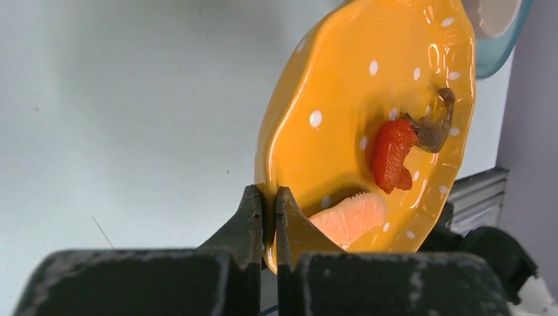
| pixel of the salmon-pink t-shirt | Can't see any salmon-pink t-shirt. |
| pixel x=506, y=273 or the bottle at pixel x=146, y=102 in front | Not found. |
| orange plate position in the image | x=344, y=64 |
